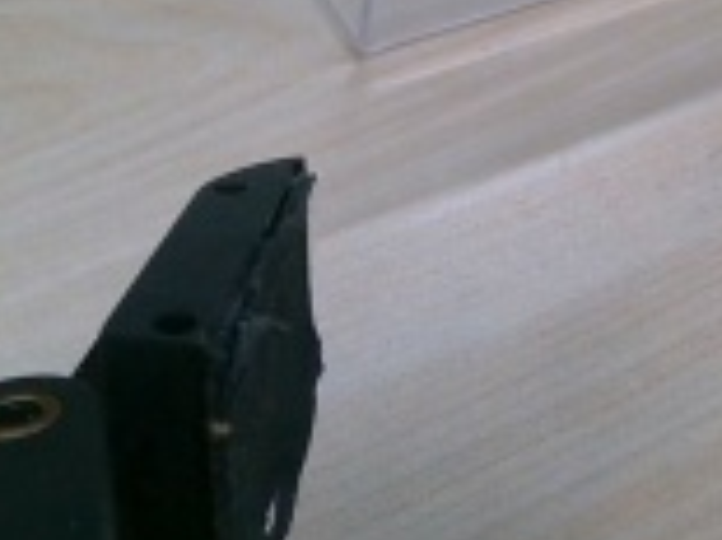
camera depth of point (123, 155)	175 mm.
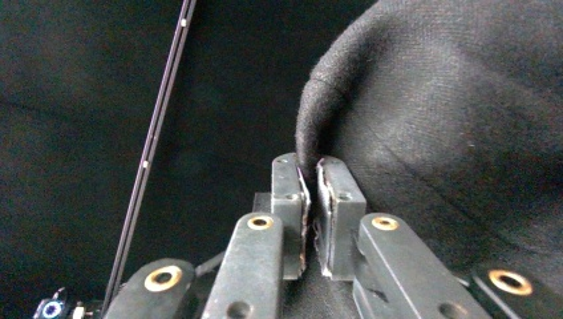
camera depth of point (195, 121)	1153 mm.
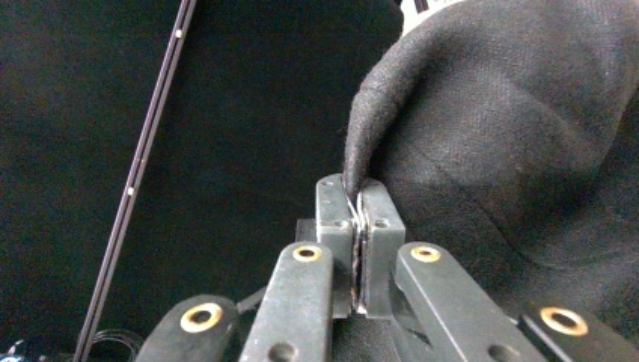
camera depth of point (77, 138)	1013 mm.
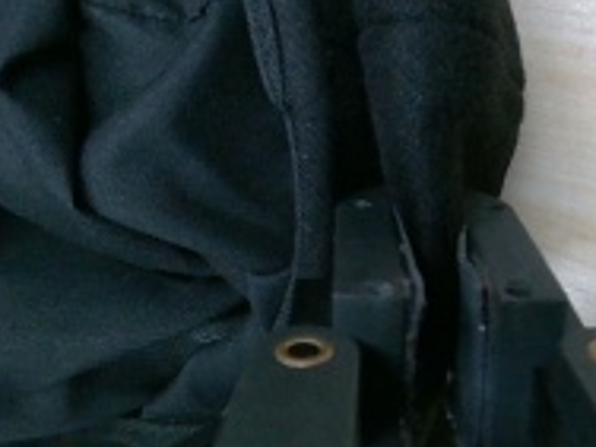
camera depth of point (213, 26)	88 mm.
